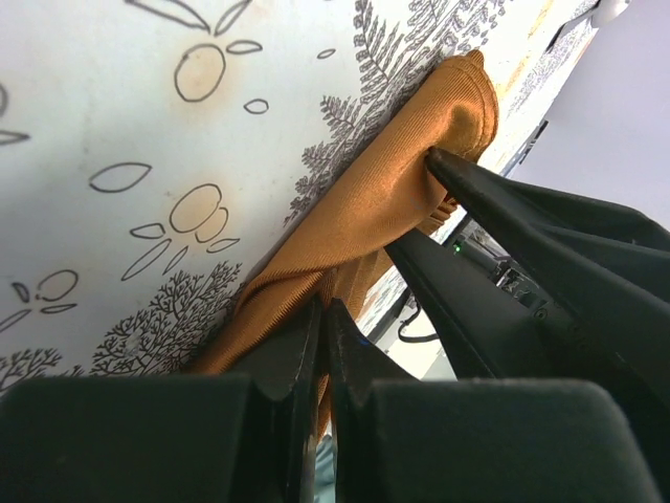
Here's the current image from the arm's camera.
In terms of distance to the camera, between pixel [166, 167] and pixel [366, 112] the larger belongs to pixel [366, 112].
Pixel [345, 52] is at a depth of 0.081 m.
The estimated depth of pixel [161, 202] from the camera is 0.064 m.
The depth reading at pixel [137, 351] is 0.084 m.
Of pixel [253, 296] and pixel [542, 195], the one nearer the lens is pixel [253, 296].
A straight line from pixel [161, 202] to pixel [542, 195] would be 0.120 m long.
